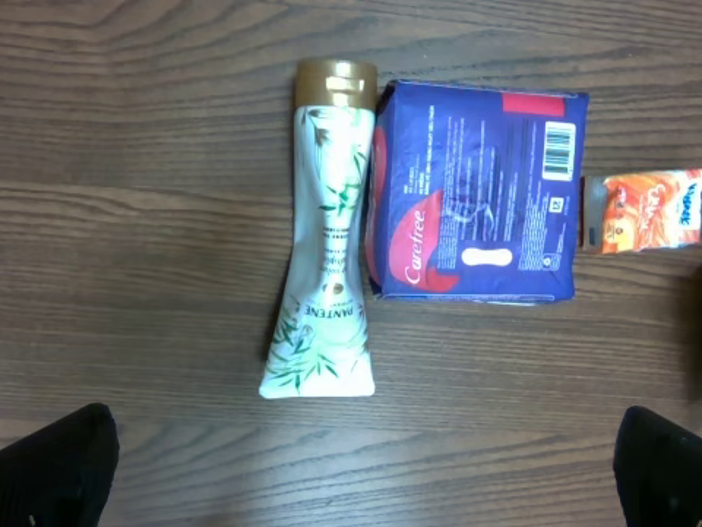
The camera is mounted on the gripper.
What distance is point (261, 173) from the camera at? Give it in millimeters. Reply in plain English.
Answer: From where the picture was taken, point (261, 173) is about 311 mm away.
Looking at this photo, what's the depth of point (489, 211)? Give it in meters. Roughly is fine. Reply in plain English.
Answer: The estimated depth of point (489, 211) from the camera is 0.27 m.
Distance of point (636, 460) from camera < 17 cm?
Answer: Yes
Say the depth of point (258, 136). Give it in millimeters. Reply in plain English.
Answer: Point (258, 136) sits 308 mm from the camera.
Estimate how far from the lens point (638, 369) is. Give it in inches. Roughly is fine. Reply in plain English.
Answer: Along the camera's viewing axis, point (638, 369) is 14 in out.
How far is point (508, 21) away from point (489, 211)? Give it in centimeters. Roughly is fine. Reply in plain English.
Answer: The straight-line distance between point (508, 21) and point (489, 211) is 14 cm.
